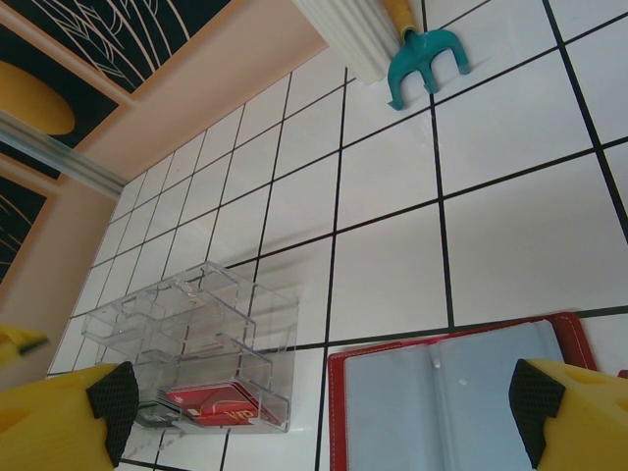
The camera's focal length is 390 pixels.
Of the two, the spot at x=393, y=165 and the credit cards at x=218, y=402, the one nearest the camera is the credit cards at x=218, y=402.
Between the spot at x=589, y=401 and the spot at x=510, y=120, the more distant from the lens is the spot at x=510, y=120.
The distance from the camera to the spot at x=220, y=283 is forty-three centimetres.
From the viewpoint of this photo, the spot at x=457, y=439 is twenty-one centimetres away.
